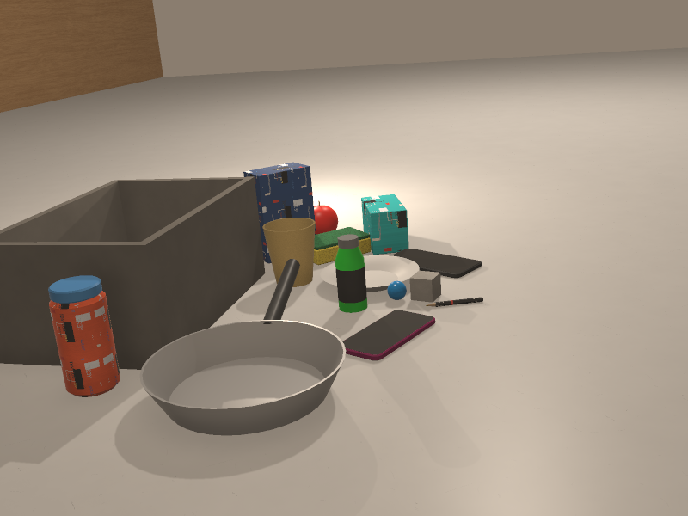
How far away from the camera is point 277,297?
1.09 meters

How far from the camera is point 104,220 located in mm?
1337

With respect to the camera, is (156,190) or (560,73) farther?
(560,73)

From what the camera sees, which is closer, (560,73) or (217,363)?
(217,363)

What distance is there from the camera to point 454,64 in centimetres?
512.1

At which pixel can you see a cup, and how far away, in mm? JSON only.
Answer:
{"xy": [291, 246], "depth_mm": 1266}

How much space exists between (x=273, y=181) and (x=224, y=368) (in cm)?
47.2

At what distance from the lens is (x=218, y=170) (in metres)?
2.31

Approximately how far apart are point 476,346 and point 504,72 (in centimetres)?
362.2

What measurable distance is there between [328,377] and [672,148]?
5.193 ft

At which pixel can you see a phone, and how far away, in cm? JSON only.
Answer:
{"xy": [387, 334], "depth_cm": 106.2}

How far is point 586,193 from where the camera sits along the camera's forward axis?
1.73 metres

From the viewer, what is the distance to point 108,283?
1.01m

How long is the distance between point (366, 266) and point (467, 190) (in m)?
0.58

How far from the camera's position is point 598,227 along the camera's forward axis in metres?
1.48

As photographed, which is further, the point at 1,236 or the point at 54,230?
the point at 54,230

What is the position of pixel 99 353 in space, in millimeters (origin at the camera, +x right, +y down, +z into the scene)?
(-294, 114, 959)

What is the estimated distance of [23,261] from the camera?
1029 mm

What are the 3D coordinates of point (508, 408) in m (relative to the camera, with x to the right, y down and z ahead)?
(0.179, 0.163, 0.868)
